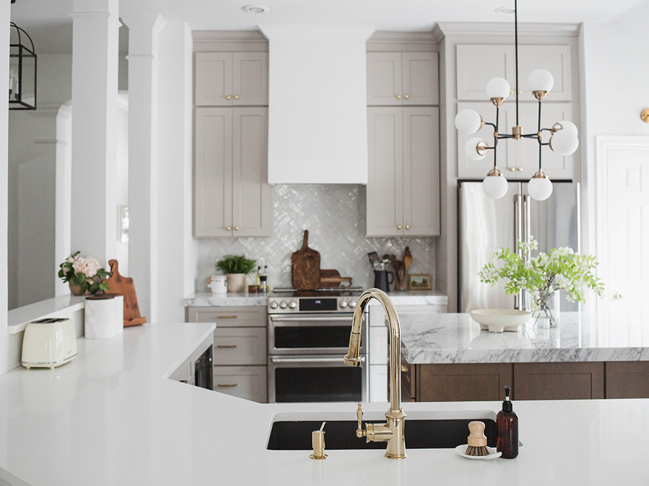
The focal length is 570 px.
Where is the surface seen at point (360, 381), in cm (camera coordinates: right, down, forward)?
(25, 98, 403)

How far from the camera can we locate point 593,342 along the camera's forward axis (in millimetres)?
2456

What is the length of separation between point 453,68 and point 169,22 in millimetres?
2113

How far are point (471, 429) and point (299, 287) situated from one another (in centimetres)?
346

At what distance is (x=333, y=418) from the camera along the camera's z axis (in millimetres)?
1514

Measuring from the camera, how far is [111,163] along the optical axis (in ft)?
9.68

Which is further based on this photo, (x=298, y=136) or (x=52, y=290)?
(x=52, y=290)

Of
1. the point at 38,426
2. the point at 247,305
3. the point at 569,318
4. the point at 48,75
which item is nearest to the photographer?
the point at 38,426

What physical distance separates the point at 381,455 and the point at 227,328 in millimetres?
3026

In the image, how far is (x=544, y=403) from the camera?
161 centimetres

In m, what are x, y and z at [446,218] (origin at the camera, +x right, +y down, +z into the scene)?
(0.91, -0.18, 4.25)

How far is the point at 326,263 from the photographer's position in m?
4.78

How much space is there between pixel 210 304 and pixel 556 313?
239 centimetres

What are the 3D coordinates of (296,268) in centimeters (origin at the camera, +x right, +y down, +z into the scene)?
(-23, 21, 473)

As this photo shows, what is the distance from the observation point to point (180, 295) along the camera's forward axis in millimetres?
4156

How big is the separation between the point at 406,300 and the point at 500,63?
191 centimetres

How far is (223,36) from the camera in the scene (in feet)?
14.3

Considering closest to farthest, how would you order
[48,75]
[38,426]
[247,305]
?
1. [38,426]
2. [247,305]
3. [48,75]

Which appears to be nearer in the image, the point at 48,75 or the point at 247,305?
the point at 247,305

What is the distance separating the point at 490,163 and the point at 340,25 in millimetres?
1517

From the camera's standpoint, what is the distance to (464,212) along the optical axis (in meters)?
4.07

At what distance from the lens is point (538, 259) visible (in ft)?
9.07

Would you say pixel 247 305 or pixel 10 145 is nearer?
pixel 247 305
